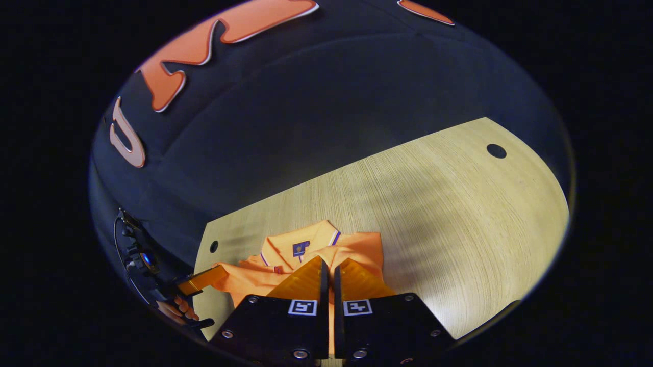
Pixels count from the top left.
Which is closest to the camera between the collar @ (298,247) and the spot at pixel (301,159)? Answer: The collar @ (298,247)
Depth to the spot at pixel (454,246), please. Report lengths in m. Answer: ~0.164 meters
The spot at pixel (276,197) is how far from the camera? Report lengths in m. Answer: ~0.423 meters
Can you tell how far the spot at pixel (306,95) is from the camera? Report lengths in m. Answer: ~0.231 meters
Say the depth of the spot at pixel (196,254). Report lengths in m. Answer: ~0.485 meters
What distance is there between the spot at pixel (301,159) and the collar @ (298,247)? Report lengths in m. Answer: ~0.209 meters
how far away is the spot at pixel (338,269) from the camera in this shot
Report lengths in m. Answer: ~0.113 meters
